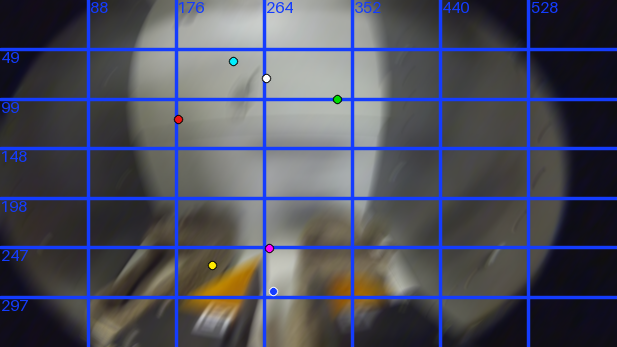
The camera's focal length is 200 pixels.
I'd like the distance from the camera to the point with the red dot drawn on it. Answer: By my estimate, the point with the red dot drawn on it is 19.7 cm from the camera.
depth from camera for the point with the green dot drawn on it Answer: In this image, the depth of the point with the green dot drawn on it is roughly 21.9 cm.
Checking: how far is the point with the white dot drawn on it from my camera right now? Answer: Measured from the camera, the point with the white dot drawn on it is 19.8 cm away.
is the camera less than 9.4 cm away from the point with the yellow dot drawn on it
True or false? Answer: False
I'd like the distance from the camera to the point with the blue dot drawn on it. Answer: By my estimate, the point with the blue dot drawn on it is 16.0 cm from the camera.
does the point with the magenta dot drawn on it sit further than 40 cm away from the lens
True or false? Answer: False
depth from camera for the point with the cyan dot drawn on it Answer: The camera is separated from the point with the cyan dot drawn on it by 18.3 cm.
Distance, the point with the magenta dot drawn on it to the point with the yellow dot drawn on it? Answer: The distance from the point with the magenta dot drawn on it to the point with the yellow dot drawn on it is 9.4 cm.
